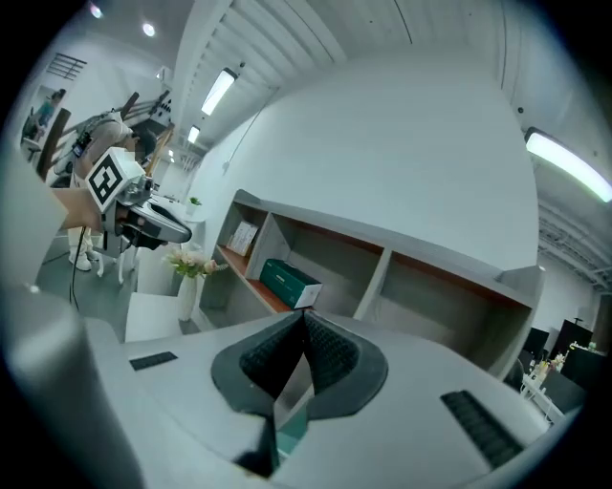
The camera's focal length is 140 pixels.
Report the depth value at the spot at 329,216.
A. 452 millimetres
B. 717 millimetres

A

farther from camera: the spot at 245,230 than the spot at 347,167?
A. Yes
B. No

A

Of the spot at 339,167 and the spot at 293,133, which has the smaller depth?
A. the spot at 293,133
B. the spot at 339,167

B

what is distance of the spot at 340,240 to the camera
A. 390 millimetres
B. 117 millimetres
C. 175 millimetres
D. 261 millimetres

A

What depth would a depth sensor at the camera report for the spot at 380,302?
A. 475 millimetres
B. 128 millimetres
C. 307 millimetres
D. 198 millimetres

C

